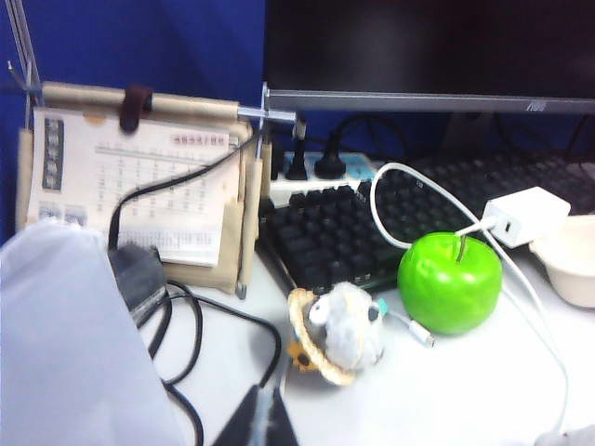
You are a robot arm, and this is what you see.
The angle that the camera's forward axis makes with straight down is 56°.
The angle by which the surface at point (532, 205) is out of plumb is 86°.
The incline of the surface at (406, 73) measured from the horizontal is 86°.
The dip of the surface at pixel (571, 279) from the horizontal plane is 69°.
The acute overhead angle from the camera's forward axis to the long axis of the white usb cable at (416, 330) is 39°.
